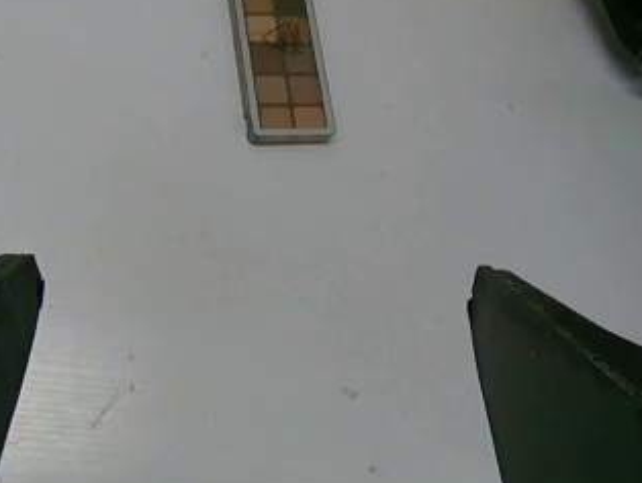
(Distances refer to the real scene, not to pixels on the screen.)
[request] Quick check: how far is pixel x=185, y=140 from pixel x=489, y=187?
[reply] I'd say 0.193 meters.
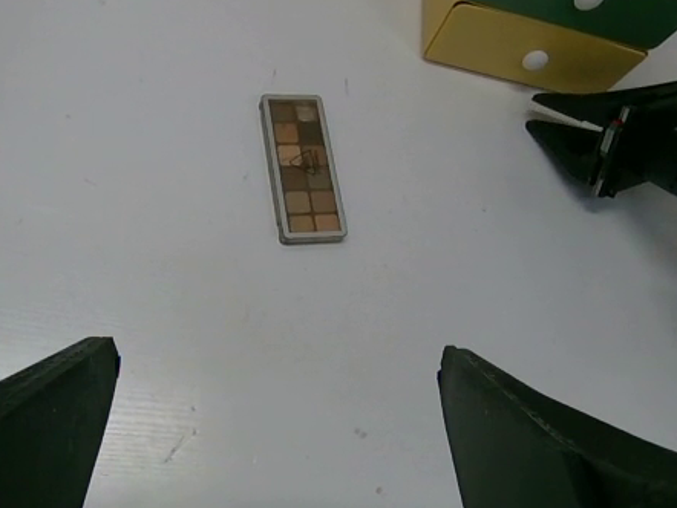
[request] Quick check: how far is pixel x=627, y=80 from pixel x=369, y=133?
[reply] I'd say 0.307 meters.
